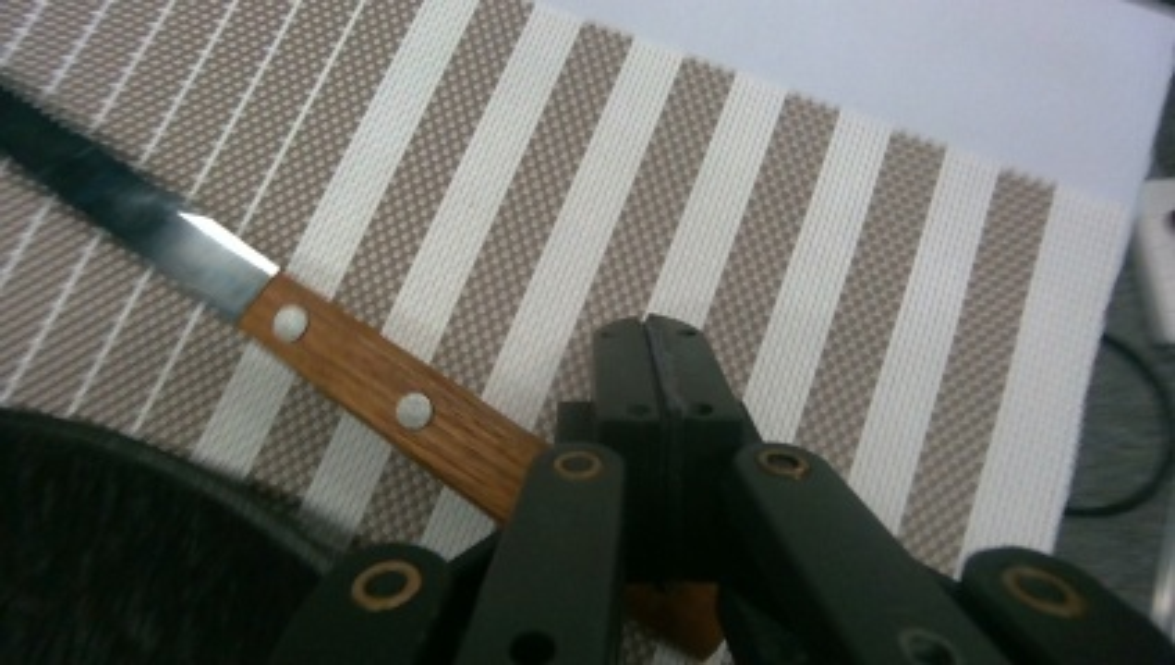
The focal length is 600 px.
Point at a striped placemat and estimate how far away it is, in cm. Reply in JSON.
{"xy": [511, 175], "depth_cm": 11.9}
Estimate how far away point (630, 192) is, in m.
0.118
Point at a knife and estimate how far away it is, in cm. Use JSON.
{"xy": [425, 414], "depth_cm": 9.7}
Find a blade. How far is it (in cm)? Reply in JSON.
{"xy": [217, 270], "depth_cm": 11.1}
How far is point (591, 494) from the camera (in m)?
0.063
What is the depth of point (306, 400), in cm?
11.1
